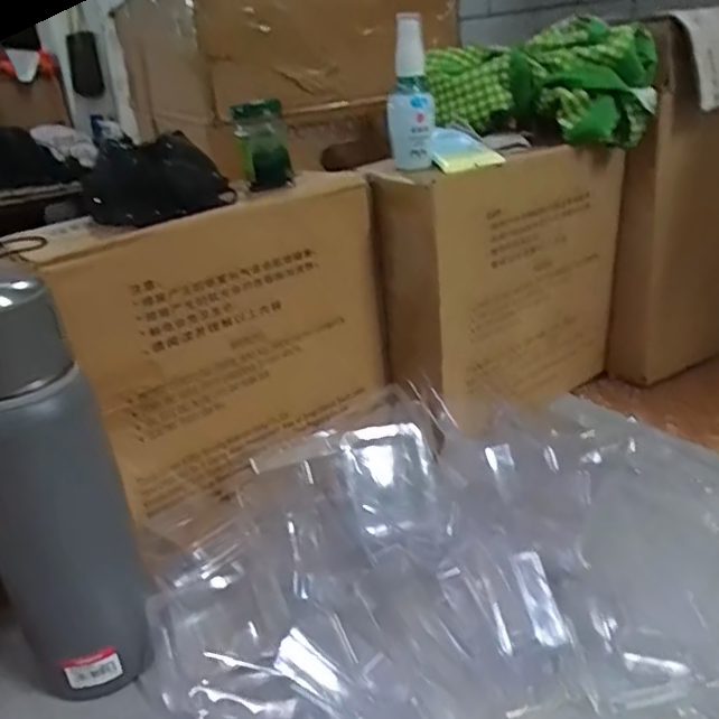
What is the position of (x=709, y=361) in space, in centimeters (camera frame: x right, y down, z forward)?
(43.1, 0.2, 81.5)

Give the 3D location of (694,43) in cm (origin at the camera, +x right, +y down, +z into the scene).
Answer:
(31.8, -30.0, 62.7)

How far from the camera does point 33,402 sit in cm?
36.1

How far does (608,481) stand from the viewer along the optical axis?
0.511 meters

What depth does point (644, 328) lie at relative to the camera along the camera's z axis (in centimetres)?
75.2

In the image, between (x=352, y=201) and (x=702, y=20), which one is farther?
(x=702, y=20)

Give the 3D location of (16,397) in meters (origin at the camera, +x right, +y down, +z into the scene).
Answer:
(-0.181, 0.020, 0.348)

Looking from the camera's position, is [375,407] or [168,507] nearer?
[168,507]

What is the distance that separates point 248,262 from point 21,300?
21.3 cm

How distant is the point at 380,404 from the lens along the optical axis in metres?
0.628

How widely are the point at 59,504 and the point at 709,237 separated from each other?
70.9 cm

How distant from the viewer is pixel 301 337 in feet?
1.853

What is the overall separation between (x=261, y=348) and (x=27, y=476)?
0.666ft

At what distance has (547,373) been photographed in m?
0.712

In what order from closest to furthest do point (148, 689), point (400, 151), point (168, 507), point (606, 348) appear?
point (148, 689)
point (168, 507)
point (400, 151)
point (606, 348)

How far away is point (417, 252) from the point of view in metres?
0.558

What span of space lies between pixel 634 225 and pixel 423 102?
292 mm

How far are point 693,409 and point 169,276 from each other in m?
0.577

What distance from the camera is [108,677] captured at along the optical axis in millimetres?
431

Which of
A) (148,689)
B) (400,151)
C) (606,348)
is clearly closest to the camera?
(148,689)

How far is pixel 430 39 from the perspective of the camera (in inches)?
30.86

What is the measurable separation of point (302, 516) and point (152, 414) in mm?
143

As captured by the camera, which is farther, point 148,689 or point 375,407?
point 375,407
